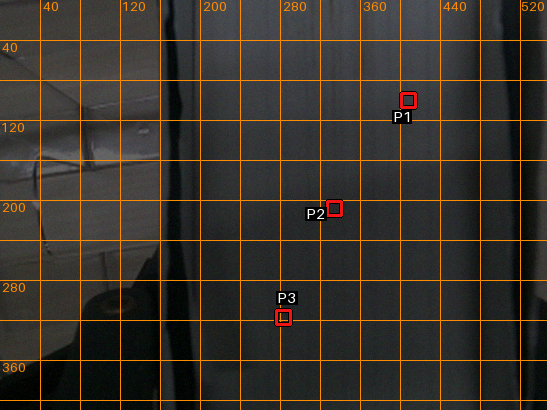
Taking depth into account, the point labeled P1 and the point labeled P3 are 4.0 cm apart.
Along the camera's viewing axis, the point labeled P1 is 6.6 cm out.
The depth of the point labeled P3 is 6.6 cm.
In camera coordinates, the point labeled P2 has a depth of 6.6 cm.
